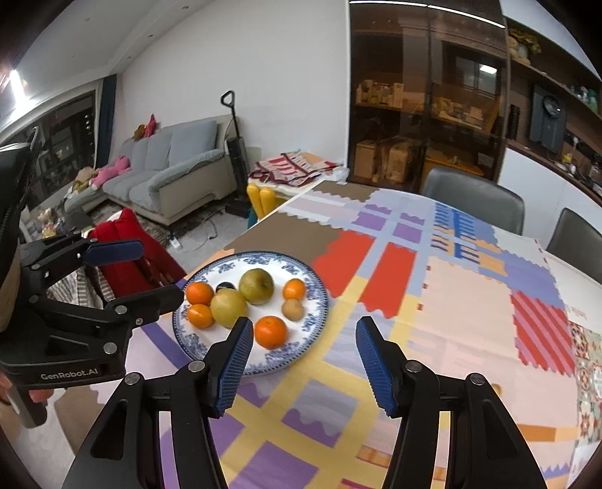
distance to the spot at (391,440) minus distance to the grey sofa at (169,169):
-49.4 inches.
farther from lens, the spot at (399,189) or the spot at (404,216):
The spot at (399,189).
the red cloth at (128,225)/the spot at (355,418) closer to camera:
The spot at (355,418).
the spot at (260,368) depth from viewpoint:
9.0 inches.
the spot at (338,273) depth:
14.4 inches.
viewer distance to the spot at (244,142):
73.8 inches.
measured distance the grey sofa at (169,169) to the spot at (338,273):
64.8 inches.
